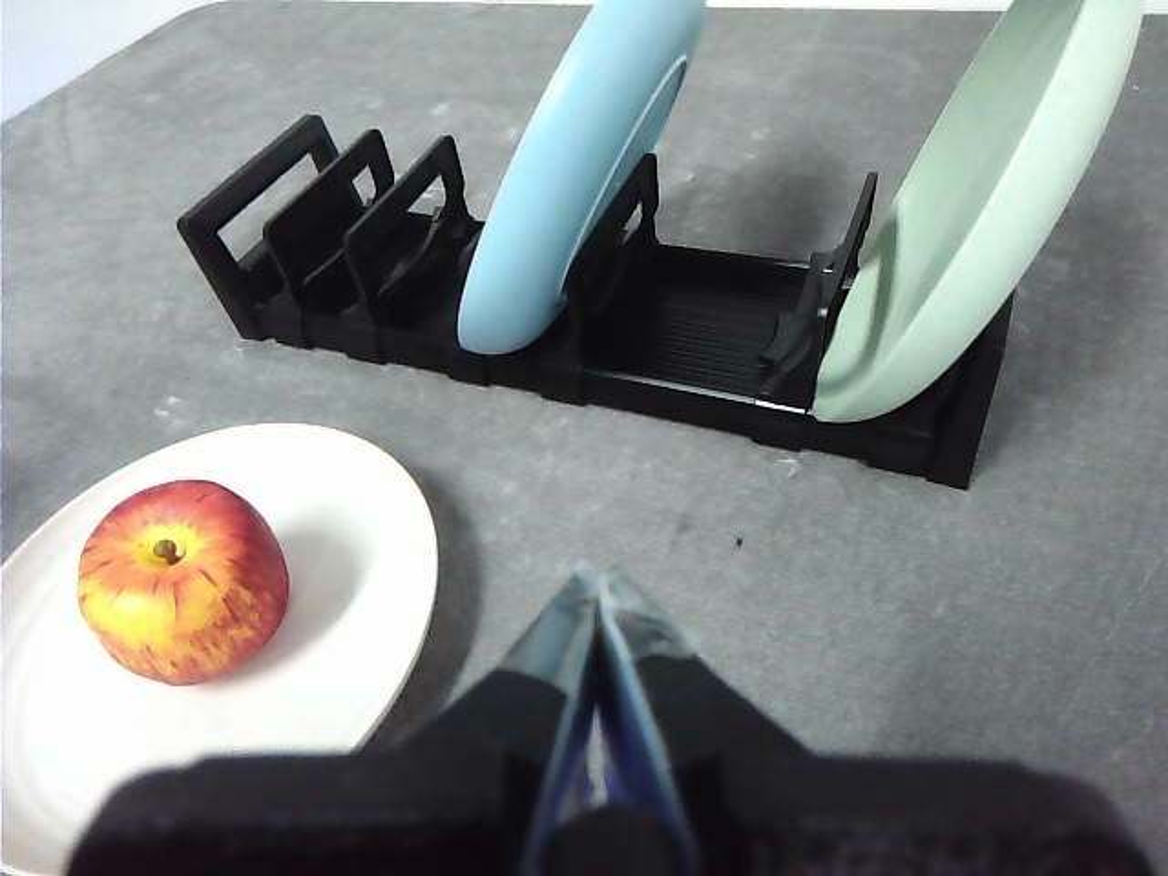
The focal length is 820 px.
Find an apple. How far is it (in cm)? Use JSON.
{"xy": [185, 573], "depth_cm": 28.8}
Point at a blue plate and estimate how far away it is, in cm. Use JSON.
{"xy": [610, 95], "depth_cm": 28.3}
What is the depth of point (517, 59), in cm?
68.7
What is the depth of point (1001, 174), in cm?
22.9
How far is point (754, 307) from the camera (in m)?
0.43
